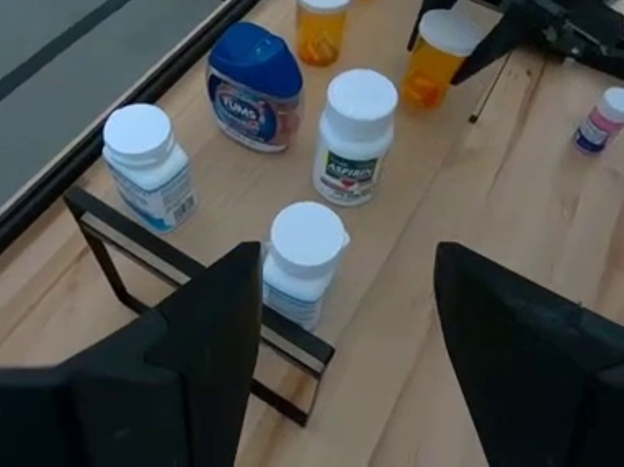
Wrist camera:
Input: is the white bottle at (147, 162) left of the jaws
Output: Yes.
Input: How far forward along the gripper's axis does the white bottle at (147, 162) sit relative to the gripper's fingertips? Roughly is fine.
Output: ~0.20 m.
